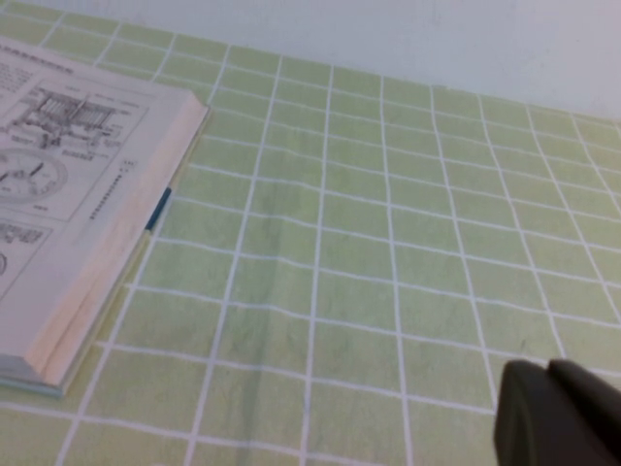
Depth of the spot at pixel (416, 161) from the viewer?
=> 464 millimeters
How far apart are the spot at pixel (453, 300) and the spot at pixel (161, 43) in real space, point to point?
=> 350 millimeters
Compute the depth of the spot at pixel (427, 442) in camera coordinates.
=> 275 millimeters
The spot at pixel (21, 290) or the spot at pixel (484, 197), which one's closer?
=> the spot at pixel (21, 290)
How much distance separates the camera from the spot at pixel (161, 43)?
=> 525 millimeters
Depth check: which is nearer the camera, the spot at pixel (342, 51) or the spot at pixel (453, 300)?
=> the spot at pixel (453, 300)
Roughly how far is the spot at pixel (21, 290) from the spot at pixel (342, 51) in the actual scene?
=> 388 millimeters
